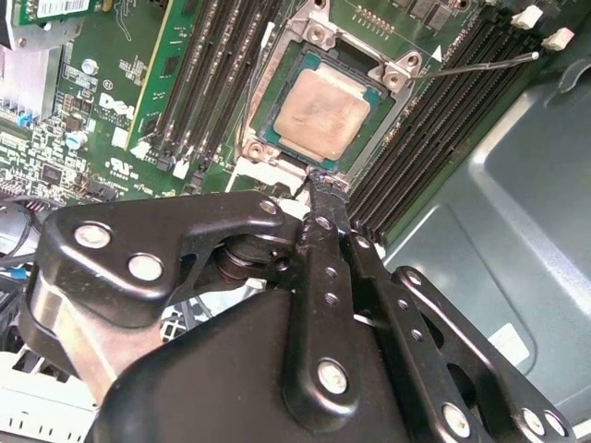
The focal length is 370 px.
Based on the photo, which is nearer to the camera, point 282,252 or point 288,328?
point 288,328

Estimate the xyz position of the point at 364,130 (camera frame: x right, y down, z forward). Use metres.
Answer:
(0.041, -0.051, 0.211)

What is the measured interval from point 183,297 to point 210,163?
0.139m

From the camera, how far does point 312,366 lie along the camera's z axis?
0.062 m

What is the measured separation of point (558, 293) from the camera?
0.458 ft

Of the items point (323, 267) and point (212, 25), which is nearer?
point (323, 267)

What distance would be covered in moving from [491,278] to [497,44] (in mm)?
116

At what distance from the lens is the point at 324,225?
0.406 ft

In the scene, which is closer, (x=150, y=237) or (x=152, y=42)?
(x=150, y=237)

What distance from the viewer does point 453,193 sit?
0.720ft

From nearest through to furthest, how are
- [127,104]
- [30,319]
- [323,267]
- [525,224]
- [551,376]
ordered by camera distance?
[30,319] → [323,267] → [551,376] → [525,224] → [127,104]

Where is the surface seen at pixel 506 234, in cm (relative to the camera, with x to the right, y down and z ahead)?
(10.1, 0.7, 17.3)

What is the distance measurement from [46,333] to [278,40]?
0.165 m

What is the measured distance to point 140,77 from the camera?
0.641 feet

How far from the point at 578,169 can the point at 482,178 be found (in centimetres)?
5.1

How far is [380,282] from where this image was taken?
0.330 ft

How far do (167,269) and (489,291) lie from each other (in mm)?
153

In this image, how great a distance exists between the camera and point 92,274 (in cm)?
6.2

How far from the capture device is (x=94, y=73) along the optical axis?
19.3 centimetres

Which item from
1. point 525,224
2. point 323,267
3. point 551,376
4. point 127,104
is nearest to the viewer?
point 323,267

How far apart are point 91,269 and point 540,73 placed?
0.744ft

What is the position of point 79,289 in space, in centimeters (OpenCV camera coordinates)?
(-3.7, 1.2, 6.4)

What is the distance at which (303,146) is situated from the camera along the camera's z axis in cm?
20.9
